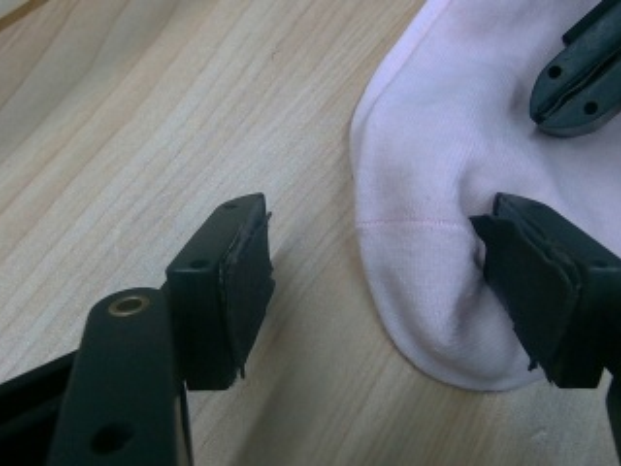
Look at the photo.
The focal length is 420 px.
The point at <247, 191> has a depth from the camera of 11.8 centimeters.
The point at <175, 66> appears at a camera distance of 13.8 centimeters.
The point at <383, 179> and the point at <175, 66> are 8.5 centimeters apart.
From the viewpoint of this photo, the point at <383, 179> is 9.2 centimeters away.
Of the two, the point at <526, 35> and the point at <233, 391>, the farther is the point at <526, 35>.
